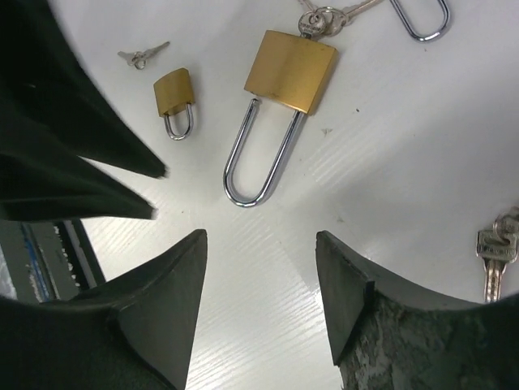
Estimate the physical length of the brass padlock at (173,89) from the picture. Roughly is fine. 0.06 meters.
What distance separates the thin silver key at (498,253) from the camera? Roughly is fine. 0.17 meters.
